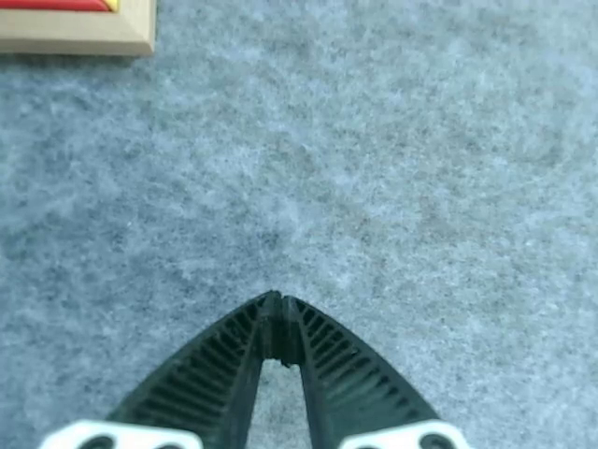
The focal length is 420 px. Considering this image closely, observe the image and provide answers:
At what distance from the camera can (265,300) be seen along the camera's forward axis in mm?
118

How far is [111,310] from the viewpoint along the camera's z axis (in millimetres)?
128

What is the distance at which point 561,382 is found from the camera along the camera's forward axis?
13.9cm

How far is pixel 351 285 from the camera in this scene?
0.447ft

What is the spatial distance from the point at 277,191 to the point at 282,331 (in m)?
0.046

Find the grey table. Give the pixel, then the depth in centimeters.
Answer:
(420,187), 14.2 centimeters

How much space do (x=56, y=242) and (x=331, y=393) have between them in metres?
0.096

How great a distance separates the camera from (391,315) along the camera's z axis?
0.136 meters

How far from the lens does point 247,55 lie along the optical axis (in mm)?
141

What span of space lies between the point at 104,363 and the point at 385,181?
104 mm

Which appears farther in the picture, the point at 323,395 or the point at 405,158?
the point at 405,158

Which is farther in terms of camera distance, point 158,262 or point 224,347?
point 158,262

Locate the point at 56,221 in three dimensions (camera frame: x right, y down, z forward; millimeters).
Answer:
(-77, -1, 129)

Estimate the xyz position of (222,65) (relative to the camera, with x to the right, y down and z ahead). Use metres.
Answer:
(-0.028, -0.053, 0.140)

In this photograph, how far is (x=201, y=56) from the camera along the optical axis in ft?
0.459

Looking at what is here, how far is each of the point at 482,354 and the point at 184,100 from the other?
128 mm

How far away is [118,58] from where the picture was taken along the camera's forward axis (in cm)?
13.7
